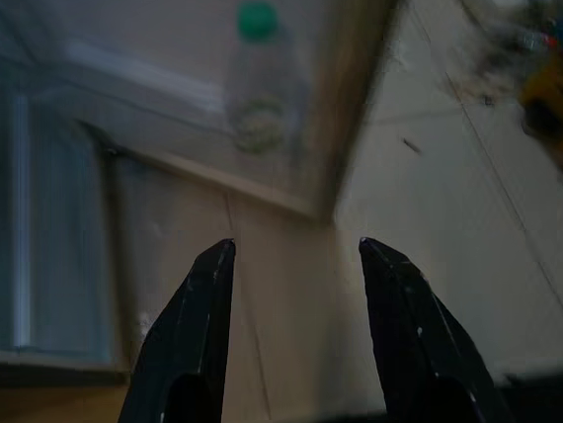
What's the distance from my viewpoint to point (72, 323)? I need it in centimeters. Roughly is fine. ~59 cm.
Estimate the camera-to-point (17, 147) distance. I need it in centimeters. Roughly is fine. ~55 cm.
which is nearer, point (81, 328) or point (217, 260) Point (217, 260).
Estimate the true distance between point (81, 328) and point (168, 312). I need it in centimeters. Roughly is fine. ~63 cm.
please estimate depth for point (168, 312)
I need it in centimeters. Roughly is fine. ~8 cm.
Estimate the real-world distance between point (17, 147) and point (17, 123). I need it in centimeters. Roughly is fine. ~4 cm.
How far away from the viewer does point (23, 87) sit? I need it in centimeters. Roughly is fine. ~57 cm.
